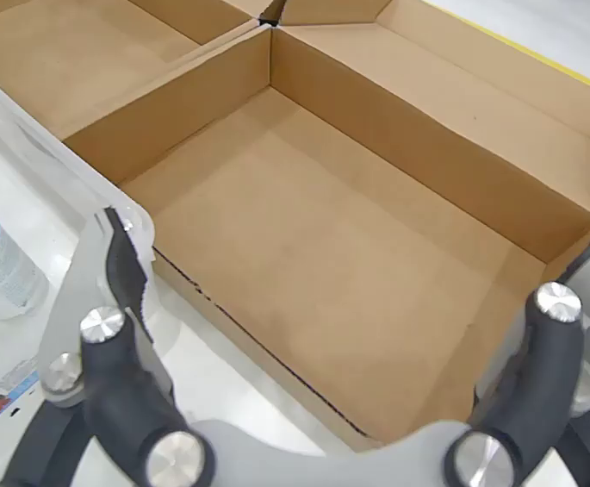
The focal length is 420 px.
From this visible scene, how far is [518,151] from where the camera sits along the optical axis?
32.0 cm

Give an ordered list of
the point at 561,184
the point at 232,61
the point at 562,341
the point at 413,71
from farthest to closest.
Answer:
the point at 413,71 > the point at 232,61 > the point at 561,184 > the point at 562,341

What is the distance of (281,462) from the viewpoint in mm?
64

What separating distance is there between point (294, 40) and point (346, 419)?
0.31 m

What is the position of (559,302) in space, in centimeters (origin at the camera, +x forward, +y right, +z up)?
(7.9, 5.3, -1.3)

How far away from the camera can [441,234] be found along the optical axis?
0.34 meters

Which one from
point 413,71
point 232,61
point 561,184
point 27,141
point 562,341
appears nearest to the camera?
point 562,341

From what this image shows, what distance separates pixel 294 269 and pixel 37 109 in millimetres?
276

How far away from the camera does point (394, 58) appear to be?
0.41 metres

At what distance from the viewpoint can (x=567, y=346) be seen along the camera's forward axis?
0.245ft

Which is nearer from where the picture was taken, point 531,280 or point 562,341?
point 562,341

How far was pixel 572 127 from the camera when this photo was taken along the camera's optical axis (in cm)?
43.1

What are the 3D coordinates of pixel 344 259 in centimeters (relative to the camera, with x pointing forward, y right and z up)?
(32.5, 3.6, -1.2)

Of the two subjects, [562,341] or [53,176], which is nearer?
[562,341]

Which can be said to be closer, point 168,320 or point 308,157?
point 168,320

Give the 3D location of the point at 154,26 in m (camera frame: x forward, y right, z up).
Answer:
(0.454, -0.163, 0.244)

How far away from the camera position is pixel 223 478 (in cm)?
6.3

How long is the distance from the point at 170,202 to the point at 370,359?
195 mm

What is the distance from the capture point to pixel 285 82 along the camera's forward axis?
400 mm

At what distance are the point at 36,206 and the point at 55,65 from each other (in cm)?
17.0

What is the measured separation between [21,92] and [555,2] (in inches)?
102.47

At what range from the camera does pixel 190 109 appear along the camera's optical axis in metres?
0.35

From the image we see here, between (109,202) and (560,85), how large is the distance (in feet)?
1.60
